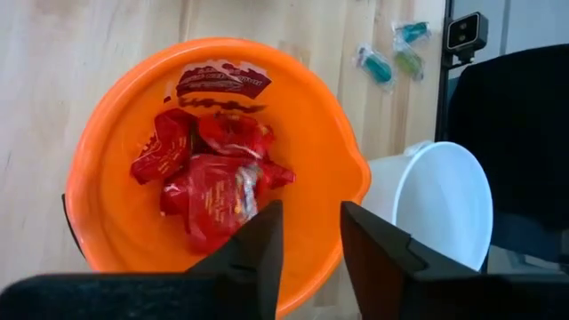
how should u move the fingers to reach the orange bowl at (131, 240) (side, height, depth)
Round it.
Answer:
left 10 cm, down 5 cm, forward 5 cm
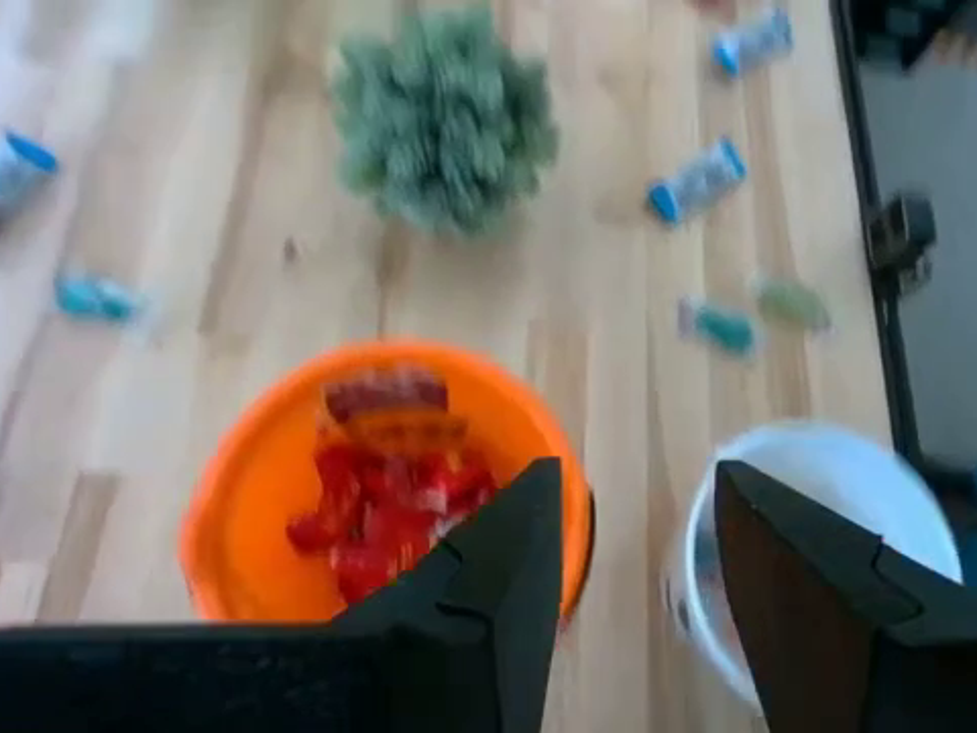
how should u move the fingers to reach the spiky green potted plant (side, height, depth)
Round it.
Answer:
left 9 cm, up 7 cm, forward 31 cm
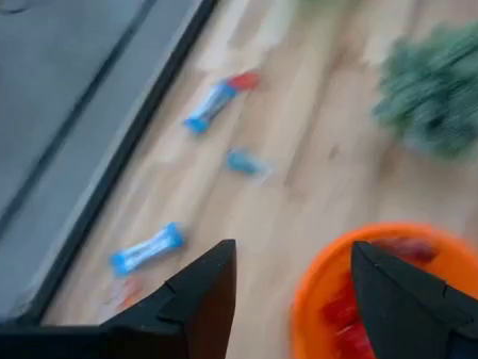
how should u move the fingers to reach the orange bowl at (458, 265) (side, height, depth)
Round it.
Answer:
right 15 cm, down 9 cm, forward 14 cm
